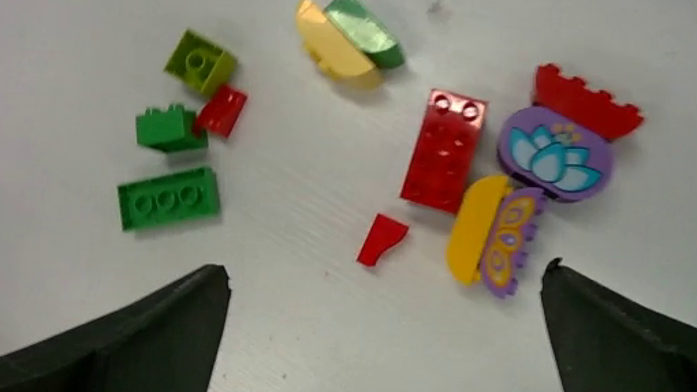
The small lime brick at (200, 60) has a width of four centimetres.
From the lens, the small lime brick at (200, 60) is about thirty-four centimetres away.
